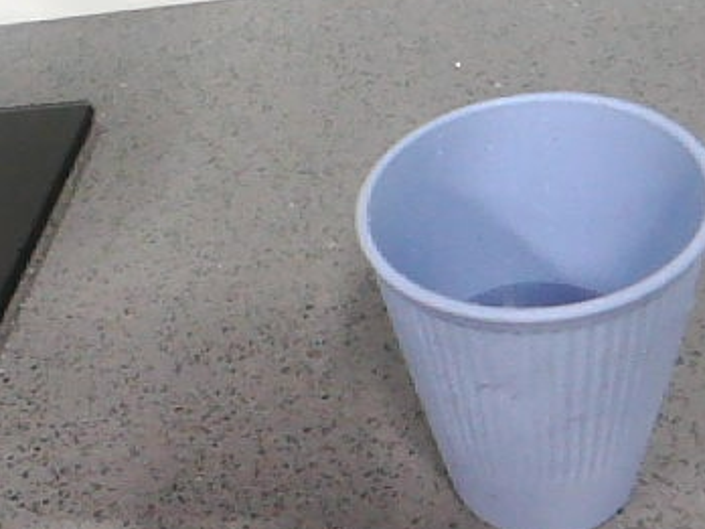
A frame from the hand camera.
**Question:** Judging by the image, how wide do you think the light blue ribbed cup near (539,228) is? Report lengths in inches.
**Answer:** 3.0 in

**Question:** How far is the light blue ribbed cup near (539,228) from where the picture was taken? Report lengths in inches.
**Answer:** 10.9 in

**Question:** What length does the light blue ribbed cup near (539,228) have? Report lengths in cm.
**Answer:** 11.1 cm

